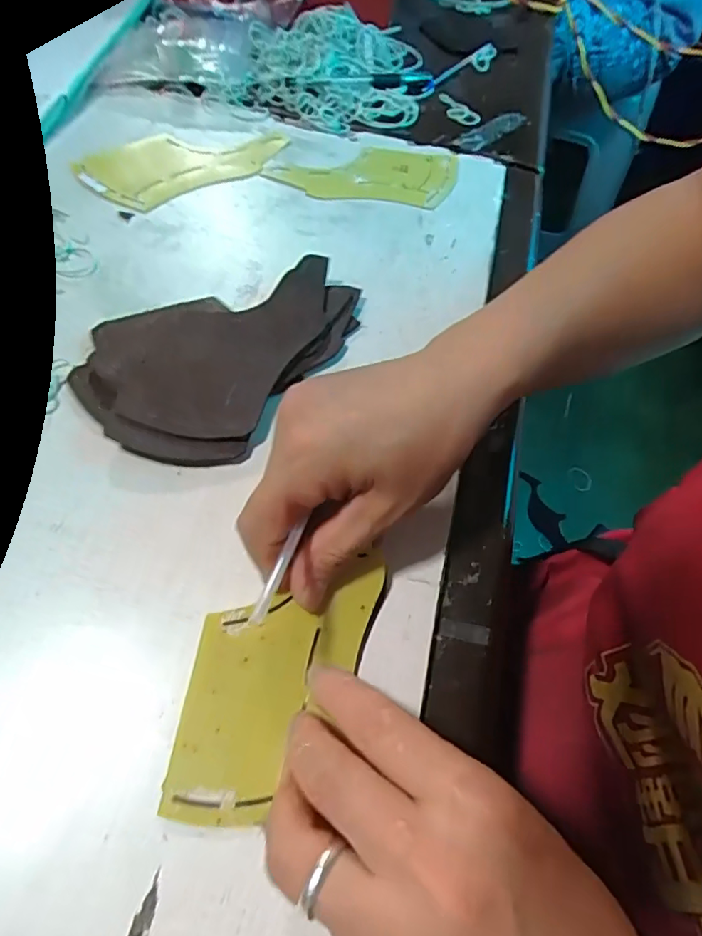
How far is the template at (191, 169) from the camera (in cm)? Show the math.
Endpoints: (91, 191), (282, 137)
Real span ≈ 15.2 cm
Apparent span = √((282 - 91)² + (191 - 137)²) = 198 px
Focal length ≈ 540 px
Distance = focal length × real span / apparent span = 540 × 15.2 / 198 = 41.5 cm
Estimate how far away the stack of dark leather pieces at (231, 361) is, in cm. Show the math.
Endpoints: (70, 389), (360, 296)
Real span ≈ 17.9 cm
Apparent span = √((360 - 70)² + (389 - 296)²) = 305 px
Distance = focal length × real span / apparent span = 540 × 17.9 / 305 = 31.7 cm
